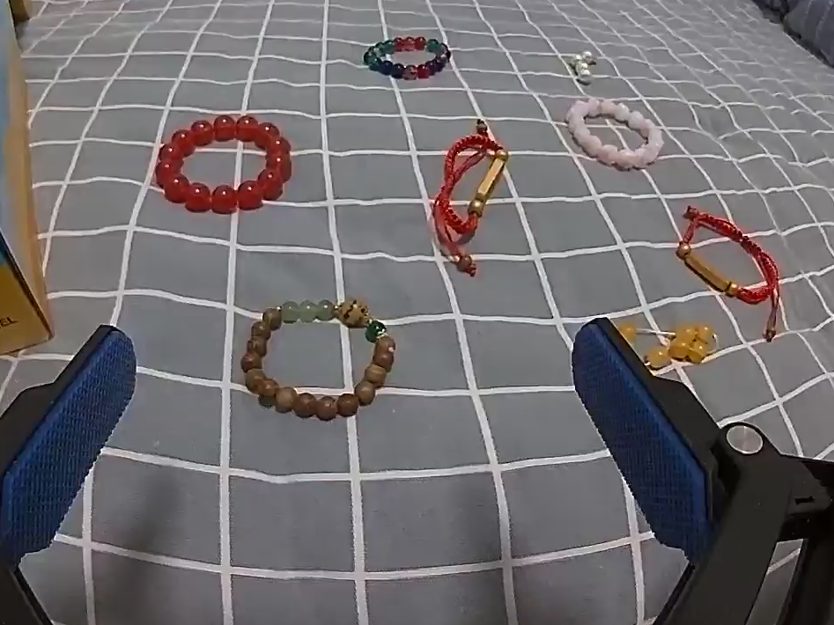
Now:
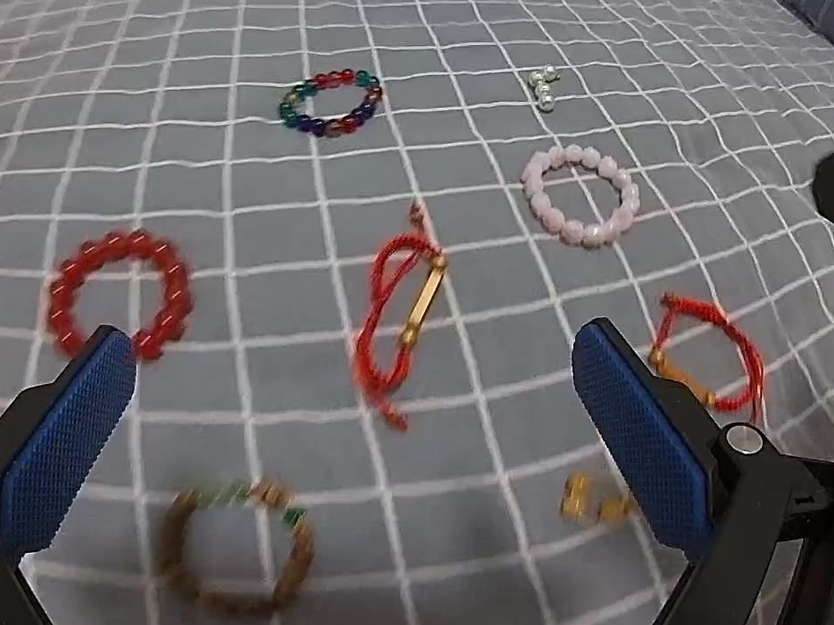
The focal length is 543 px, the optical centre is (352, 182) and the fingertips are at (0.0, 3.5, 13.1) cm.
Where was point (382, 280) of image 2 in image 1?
[454, 165]
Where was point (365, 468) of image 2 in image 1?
[440, 299]
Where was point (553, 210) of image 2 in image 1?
[592, 138]
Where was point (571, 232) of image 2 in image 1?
[607, 154]
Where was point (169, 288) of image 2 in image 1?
[272, 156]
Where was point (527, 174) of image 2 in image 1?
[570, 115]
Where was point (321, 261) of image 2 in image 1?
[402, 150]
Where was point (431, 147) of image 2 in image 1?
[491, 92]
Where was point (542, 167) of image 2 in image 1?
[583, 112]
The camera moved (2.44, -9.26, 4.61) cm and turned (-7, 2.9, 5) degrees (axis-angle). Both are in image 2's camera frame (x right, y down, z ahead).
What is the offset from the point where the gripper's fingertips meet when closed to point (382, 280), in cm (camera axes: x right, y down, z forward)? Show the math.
Match in image 1: (454, 165)
Lens distortion: small
Without the rotation = (454, 165) rotated by (7, -2.9, -5) degrees = (422, 91)
Disparity in y = 91 - 280 = -189 px
Pixels from centre = 91 - 182 = -91 px
Depth = (focal length * move down - pixels from centre * move ahead) / disparity = (543 * (-9.26) - (-91) * 4.61) / (-189) = (-5028.18 - (-419.51)) / (-189) = -4608.67 / (-189) = 24.4 cm
Right of the camera = (x - centre x) * depth / focal length = (382 - 352) * 24.4 / 543 = 1.3 cm
Down from the camera = (y - centre y) * depth / focal length = (280 - 182) * 24.4 / 543 = 4.4 cm
From the fingertips = (right, down, depth) - fingertips = (1.3, 4.4, 24.4) - (0.0, 3.5, 13.1) = (1.3, 0.9, 11.3) cm
Between the fingers? no
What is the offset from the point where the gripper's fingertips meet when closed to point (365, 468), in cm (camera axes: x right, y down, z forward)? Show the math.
Match in image 1: (440, 299)
Lens distortion: too large to triangulate
Estimated depth ~ 19.2 cm
Right of the camera ~ 0.5 cm
Down from the camera ~ 11.3 cm
From the fingertips = (right, down, depth) - fingertips = (0.5, 11.3, 19.2) - (0.0, 3.5, 13.1) = (0.5, 7.8, 6.1) cm
Between the fingers? no
